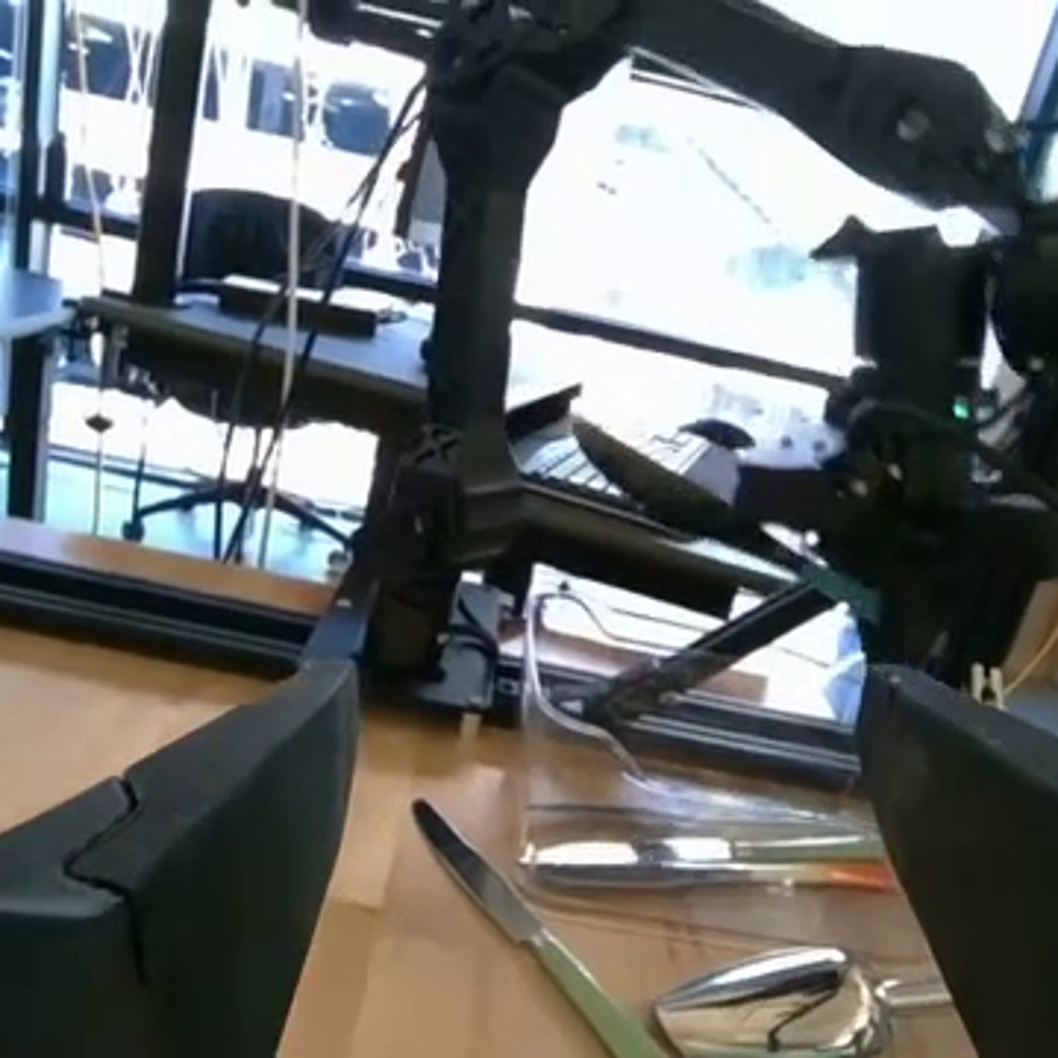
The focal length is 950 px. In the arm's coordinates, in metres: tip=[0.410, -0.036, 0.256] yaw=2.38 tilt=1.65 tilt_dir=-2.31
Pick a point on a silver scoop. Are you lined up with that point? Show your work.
Silver scoop: pixel (786, 1003)
Spot straight below the gripper: below the image
Offset right in the image: about 0.172 m
Offset up in the image: about 0.262 m
Image right, in the arm's axes = (cos(yaw), sin(yaw)) = (cos(2.38), sin(2.38)) = (-0.724, 0.690)
Image up, in the arm's axes = (-sin(yaw), cos(yaw)) = (-0.690, -0.724)
Move = offset right * image right + offset up * image up = 0.172 * (-0.724, 0.690) + 0.262 * (-0.690, -0.724) = (-0.305, -0.071) m
Goal = tip + move = (0.410, -0.036) + (-0.305, -0.071) = (0.105, -0.107) m
Length of the move = sqrt((-0.305)^2 + (-0.071)^2) = 0.313 m
Lined up (within 0.02 m)? 0.313 >= 0.02, so no
